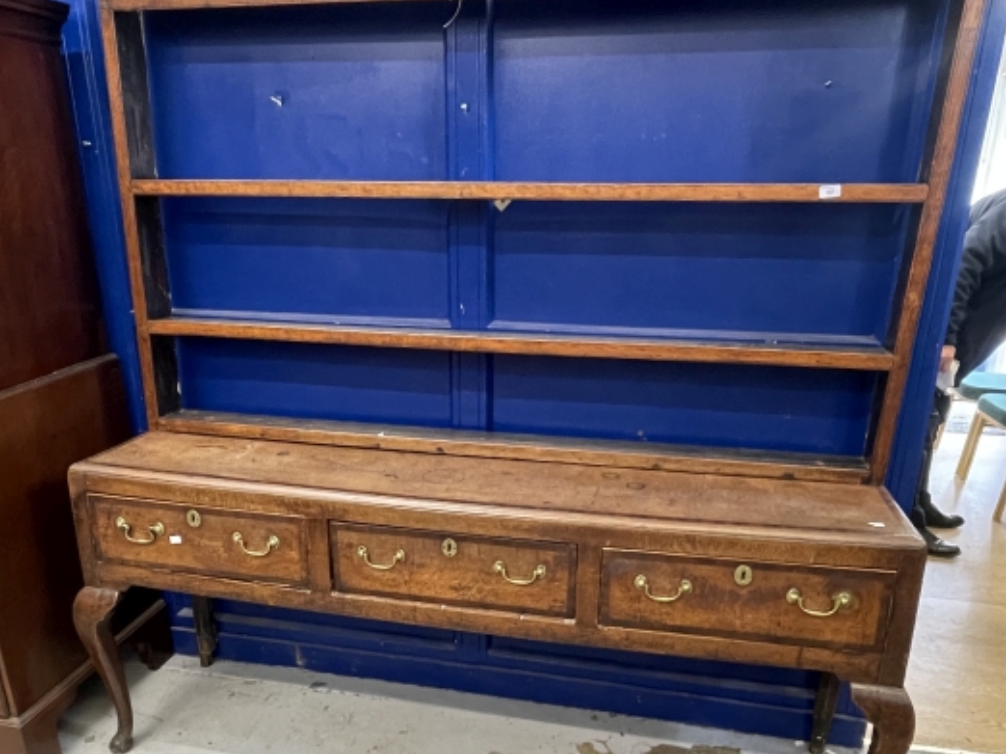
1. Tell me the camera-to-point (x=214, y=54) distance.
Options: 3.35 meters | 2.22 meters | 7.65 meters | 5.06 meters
2.22 meters
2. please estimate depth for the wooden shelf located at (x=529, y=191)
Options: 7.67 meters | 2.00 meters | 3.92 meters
2.00 meters
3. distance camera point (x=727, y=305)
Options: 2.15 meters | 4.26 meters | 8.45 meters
2.15 meters
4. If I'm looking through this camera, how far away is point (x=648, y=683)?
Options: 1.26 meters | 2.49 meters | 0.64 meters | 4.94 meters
2.49 meters
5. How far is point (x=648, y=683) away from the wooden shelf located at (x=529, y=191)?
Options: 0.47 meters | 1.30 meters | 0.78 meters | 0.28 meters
1.30 meters
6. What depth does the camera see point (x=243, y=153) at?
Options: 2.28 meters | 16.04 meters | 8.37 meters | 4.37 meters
2.28 meters
